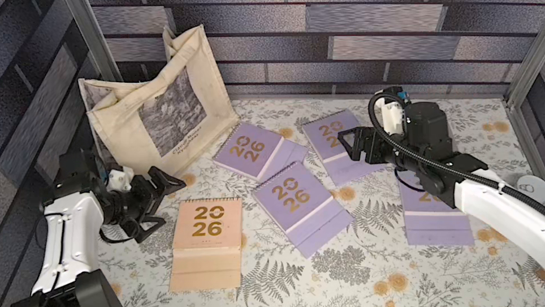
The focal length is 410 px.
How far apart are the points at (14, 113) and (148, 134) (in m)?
0.258
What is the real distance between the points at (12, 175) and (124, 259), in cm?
28.8
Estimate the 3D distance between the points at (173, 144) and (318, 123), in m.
0.398
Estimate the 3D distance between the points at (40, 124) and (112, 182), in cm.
25.0
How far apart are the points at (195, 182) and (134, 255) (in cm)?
22.3
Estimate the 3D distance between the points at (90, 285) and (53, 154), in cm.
60.7
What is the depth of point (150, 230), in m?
0.803
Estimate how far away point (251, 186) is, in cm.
104.4
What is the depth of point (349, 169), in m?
1.071
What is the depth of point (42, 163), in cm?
89.3
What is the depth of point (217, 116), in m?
1.127
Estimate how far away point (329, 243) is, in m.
0.943
